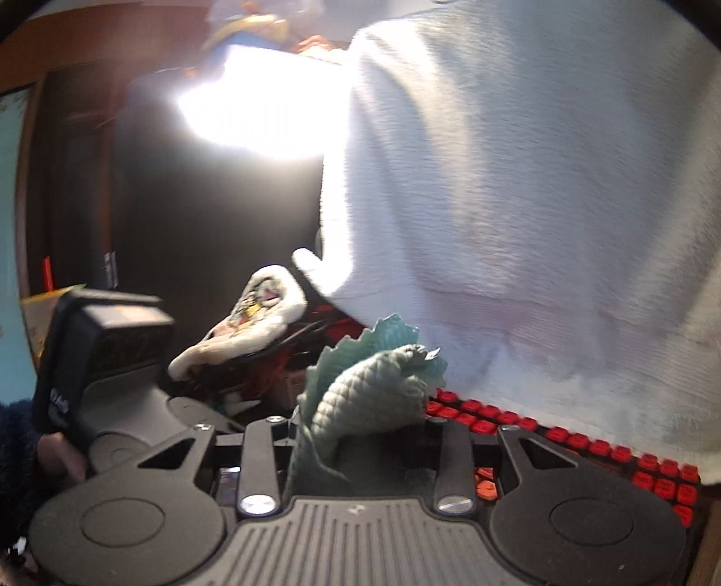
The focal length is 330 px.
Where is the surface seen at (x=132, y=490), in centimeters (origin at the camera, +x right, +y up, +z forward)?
(-4.5, -3.3, 5.1)

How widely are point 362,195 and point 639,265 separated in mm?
269

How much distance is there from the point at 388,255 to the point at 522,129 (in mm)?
187

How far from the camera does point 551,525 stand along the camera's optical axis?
4.4 cm

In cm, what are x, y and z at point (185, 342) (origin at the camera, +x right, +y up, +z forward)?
(-23.7, -1.9, 42.3)

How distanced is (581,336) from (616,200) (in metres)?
0.116

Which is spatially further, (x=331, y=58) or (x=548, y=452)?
(x=331, y=58)

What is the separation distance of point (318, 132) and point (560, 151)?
1.282ft

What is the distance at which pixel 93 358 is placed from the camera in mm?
120

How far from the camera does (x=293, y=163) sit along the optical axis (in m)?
0.461

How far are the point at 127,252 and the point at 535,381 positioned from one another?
489mm

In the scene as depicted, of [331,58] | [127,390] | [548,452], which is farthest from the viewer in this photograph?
[331,58]

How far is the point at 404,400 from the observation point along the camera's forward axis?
0.284 ft

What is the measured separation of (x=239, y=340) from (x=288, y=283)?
10.2 centimetres

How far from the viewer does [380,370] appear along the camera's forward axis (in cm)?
8.9

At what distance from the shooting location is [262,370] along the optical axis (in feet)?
1.158

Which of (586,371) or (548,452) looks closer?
(548,452)

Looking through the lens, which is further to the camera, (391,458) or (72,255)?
(72,255)

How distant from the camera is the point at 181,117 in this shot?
13.40 inches

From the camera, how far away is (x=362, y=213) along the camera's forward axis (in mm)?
329

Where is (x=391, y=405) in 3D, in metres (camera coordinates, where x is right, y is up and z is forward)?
(0.009, -0.020, 0.087)

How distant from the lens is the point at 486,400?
285 mm

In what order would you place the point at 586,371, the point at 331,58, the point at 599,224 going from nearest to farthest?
the point at 599,224 → the point at 586,371 → the point at 331,58
